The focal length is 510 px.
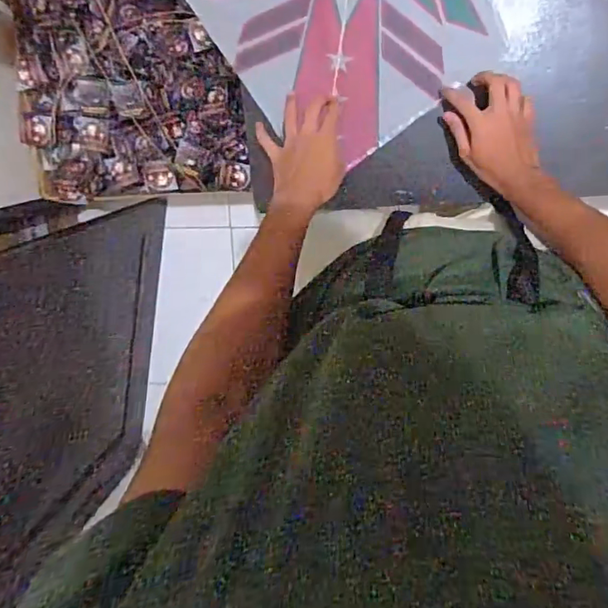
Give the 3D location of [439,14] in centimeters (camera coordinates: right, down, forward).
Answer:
(17.5, -37.9, 58.1)

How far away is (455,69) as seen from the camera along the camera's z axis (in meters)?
0.604

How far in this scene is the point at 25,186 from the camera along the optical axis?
4.171 feet

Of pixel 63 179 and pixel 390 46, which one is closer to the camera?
pixel 390 46

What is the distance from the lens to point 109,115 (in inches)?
39.75

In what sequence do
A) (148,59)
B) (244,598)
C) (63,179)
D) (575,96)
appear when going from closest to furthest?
(244,598)
(575,96)
(148,59)
(63,179)

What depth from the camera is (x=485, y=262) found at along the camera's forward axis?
0.461 metres

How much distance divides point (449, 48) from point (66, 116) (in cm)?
79.6

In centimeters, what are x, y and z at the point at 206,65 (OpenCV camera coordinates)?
(-18.7, -47.0, 94.6)

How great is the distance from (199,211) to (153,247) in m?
0.161

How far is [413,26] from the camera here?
1.947ft

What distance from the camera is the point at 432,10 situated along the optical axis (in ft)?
1.906

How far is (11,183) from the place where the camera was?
123.9 centimetres

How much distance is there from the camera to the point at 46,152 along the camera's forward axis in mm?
1089

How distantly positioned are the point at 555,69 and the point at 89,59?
2.806 ft

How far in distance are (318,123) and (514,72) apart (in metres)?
0.267

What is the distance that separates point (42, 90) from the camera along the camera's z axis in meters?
1.021

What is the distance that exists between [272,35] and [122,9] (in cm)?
44.8

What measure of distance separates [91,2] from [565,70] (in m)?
0.854

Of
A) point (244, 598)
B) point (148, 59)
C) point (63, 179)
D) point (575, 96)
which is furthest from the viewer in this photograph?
point (63, 179)

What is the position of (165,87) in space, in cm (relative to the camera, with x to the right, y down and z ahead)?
(-26.5, -42.9, 96.8)

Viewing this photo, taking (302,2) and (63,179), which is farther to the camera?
(63,179)
